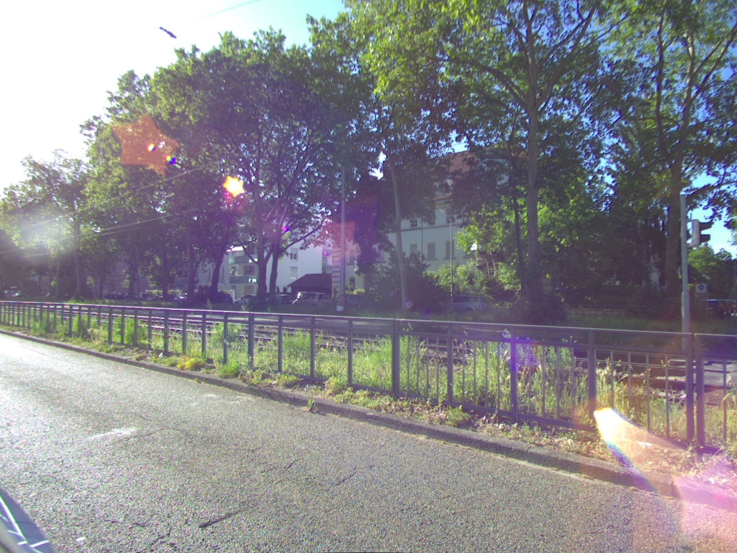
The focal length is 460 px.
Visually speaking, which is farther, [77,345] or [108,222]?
[108,222]

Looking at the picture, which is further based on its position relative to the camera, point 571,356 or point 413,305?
point 413,305

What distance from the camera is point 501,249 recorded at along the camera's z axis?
3780 cm

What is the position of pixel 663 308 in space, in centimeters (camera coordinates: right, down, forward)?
(1330, 139, 2078)

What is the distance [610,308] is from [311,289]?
40.9m

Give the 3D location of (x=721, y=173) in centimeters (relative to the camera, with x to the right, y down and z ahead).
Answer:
(1686, -477, 2201)

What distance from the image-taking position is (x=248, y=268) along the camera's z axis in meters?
69.8

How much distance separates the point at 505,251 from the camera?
4287 cm

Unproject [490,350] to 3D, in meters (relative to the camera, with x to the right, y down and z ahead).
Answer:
(3.35, 1.96, 12.56)

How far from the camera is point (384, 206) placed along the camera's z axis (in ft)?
116

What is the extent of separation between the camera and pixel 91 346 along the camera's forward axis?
10915mm

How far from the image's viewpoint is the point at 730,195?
71.1 feet

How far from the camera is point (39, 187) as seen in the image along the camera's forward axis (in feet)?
177

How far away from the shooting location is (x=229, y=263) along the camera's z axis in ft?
239

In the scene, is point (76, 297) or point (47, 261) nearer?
point (76, 297)

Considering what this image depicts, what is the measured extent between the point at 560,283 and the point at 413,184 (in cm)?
1979

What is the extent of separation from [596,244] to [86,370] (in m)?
35.7

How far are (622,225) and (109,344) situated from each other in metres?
36.6

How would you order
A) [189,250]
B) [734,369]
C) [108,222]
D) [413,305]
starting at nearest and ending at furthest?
[734,369] < [413,305] < [189,250] < [108,222]

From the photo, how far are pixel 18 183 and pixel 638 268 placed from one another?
66254 mm

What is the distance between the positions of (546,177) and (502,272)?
687 inches

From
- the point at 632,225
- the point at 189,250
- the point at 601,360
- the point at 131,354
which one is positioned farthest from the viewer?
the point at 632,225

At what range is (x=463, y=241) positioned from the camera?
40252mm
